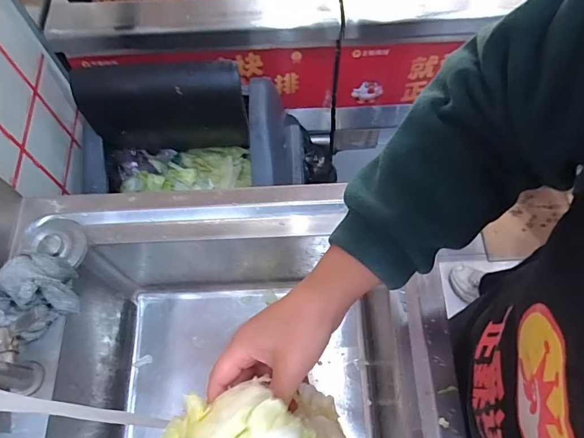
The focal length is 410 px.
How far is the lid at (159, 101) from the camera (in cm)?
67.3
